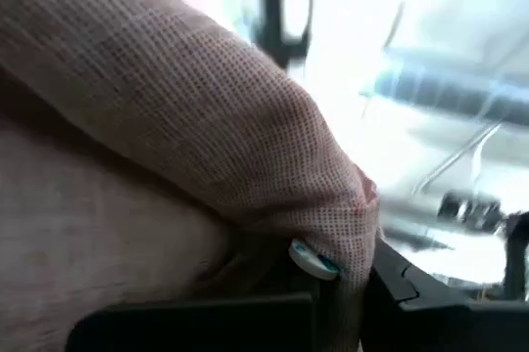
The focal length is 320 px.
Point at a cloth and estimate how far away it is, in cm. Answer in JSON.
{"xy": [150, 77], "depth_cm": 6.4}
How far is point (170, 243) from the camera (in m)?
0.08
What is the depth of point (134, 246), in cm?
7.8
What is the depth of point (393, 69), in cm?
166.5
